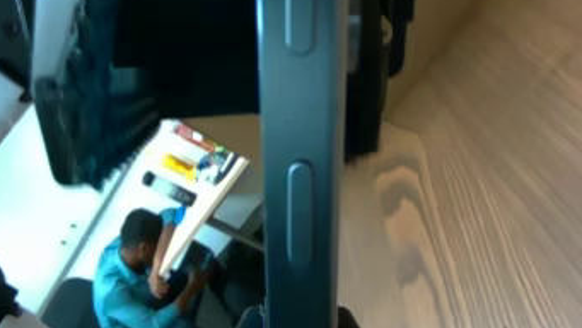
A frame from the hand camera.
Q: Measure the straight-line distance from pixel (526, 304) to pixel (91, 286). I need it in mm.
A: 2636 mm
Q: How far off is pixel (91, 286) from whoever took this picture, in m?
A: 2.766 m
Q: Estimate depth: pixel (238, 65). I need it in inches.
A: 5.5 in
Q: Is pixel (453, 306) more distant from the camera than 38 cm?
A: yes
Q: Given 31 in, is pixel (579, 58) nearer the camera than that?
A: yes
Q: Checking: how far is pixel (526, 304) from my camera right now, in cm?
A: 45.2 cm
